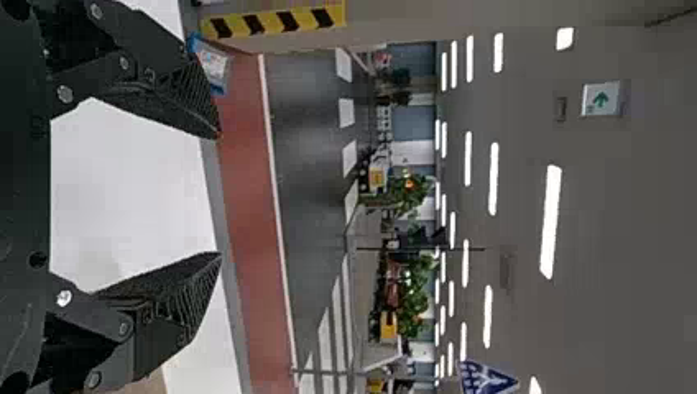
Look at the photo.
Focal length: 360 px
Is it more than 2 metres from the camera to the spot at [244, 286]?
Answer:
Yes
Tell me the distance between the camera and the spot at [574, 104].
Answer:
3.35 metres
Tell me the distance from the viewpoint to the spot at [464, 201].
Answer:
9.15 metres
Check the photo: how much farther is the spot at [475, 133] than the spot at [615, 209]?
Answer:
5.06 metres
